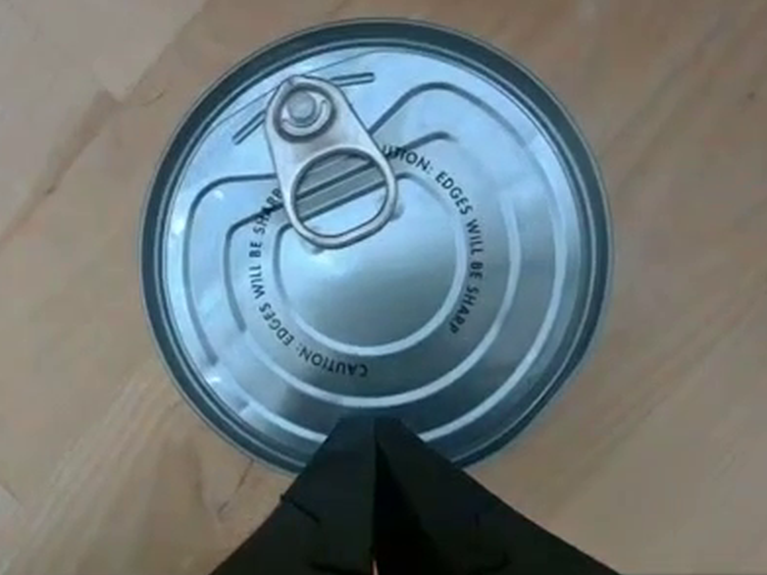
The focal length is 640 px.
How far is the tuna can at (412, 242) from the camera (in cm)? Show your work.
Real size: about 8.9 cm
Opposite edges: (141, 252), (608, 235)
Size in the image = sqrt((608 - 141)^2 + (252 - 235)^2) = 467 px
Depth = focal length * real size / size in the image = 640 * 8.9 / 467 = 12.2 cm
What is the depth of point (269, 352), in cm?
12.4
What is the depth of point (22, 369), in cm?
15.7
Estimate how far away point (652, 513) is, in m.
0.14
